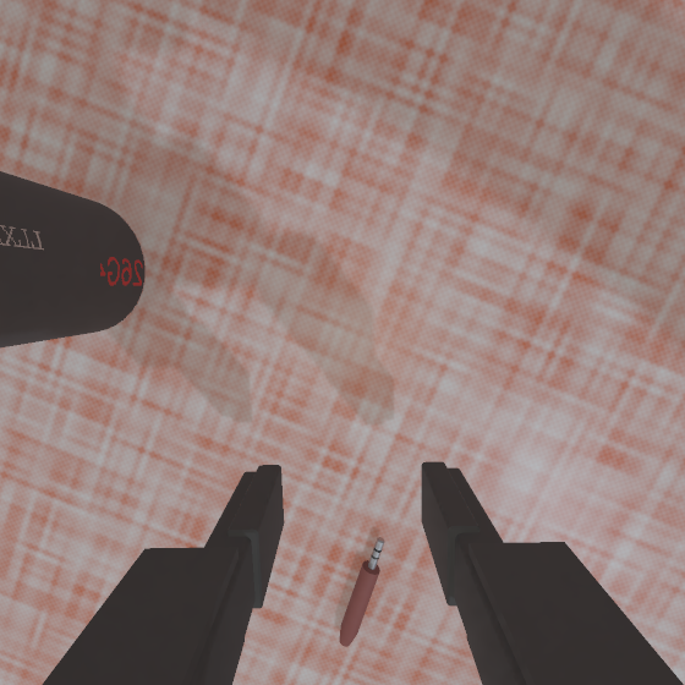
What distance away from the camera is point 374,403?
6.48 inches

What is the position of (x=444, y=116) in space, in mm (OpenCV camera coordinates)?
(38, -84, 148)

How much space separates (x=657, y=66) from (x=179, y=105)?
0.579ft

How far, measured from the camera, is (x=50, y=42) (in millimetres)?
152

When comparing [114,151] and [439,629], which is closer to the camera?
[114,151]

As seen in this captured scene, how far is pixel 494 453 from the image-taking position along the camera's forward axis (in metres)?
0.165

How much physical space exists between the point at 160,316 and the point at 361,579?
140 mm

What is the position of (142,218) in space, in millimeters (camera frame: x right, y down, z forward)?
(-81, -50, 160)

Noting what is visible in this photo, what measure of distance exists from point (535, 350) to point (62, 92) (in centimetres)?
21.2

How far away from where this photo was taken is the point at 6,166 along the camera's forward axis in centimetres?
16.0

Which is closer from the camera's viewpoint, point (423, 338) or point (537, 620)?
point (537, 620)

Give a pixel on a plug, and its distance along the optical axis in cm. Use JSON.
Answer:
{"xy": [361, 596], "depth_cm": 16.8}

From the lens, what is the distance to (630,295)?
0.153 metres

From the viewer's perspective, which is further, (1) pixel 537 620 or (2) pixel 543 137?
(2) pixel 543 137

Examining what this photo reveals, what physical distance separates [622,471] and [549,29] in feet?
0.562

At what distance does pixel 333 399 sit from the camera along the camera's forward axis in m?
0.165

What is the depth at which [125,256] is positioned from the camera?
5.69 inches

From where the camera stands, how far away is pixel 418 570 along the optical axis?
17.4cm
